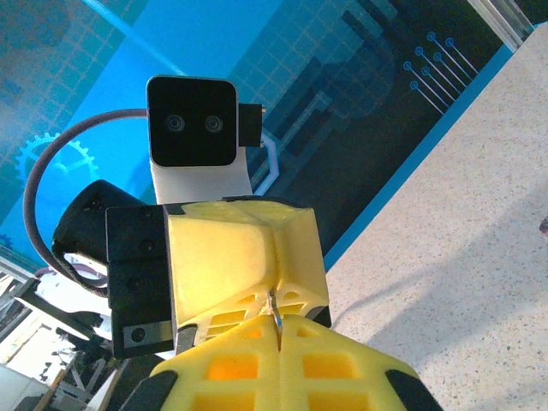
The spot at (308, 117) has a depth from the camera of 71.1 centimetres.
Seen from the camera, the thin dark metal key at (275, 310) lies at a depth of 9.1 centimetres.
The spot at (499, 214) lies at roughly 44.3 centimetres from the camera.
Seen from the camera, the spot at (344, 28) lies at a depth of 67.3 centimetres.
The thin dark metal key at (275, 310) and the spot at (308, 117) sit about 66.3 centimetres from each other.
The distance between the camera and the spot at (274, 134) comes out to 71.2 centimetres.
